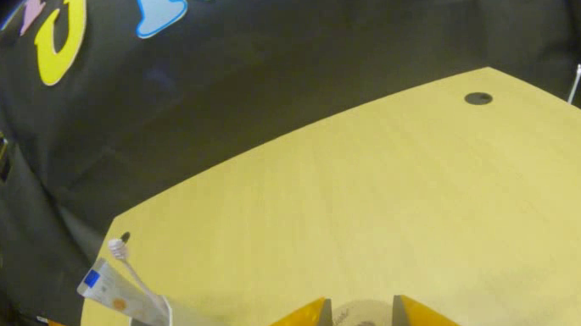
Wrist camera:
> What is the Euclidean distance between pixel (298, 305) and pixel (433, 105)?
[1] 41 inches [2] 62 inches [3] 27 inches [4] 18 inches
4
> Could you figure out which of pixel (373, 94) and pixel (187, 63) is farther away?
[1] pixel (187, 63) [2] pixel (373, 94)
2
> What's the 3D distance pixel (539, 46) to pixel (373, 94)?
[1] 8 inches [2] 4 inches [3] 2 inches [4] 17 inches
4
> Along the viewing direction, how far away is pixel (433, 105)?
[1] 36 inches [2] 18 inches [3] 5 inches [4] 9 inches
2
